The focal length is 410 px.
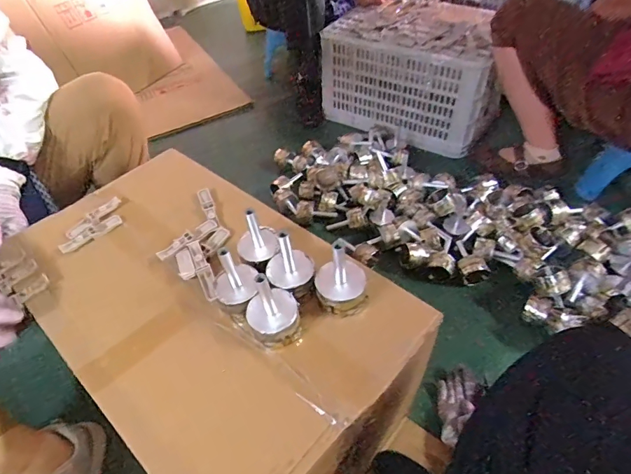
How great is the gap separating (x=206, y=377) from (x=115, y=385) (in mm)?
109

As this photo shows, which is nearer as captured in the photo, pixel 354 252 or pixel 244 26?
pixel 354 252

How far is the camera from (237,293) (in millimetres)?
525

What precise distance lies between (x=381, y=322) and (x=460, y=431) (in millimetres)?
367

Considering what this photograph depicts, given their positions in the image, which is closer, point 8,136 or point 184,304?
point 184,304

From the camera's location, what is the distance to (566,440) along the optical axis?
0.70m

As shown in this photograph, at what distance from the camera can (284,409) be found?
0.45 m

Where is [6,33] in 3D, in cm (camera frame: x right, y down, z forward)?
(-55.8, -36.7, 71.6)

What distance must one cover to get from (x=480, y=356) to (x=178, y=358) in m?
0.64

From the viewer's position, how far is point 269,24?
62.99 inches

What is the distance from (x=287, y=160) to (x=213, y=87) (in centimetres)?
80.0

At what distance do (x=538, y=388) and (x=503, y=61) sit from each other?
91.4cm

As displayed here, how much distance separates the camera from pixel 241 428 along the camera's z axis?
1.431ft

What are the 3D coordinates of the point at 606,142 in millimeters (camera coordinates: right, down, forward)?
(729, -237, 1092)

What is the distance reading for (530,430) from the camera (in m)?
0.73

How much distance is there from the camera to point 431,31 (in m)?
1.29

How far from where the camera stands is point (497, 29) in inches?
47.80

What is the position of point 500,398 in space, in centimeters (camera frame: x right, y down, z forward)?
(33.0, 29.1, 75.4)

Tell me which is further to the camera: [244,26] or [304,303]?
[244,26]

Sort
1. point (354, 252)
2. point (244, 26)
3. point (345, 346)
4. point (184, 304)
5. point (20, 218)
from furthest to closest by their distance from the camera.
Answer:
point (244, 26), point (354, 252), point (20, 218), point (184, 304), point (345, 346)

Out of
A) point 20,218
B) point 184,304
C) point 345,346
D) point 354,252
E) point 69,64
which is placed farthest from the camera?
point 69,64

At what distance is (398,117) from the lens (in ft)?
4.58

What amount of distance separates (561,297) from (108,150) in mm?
944
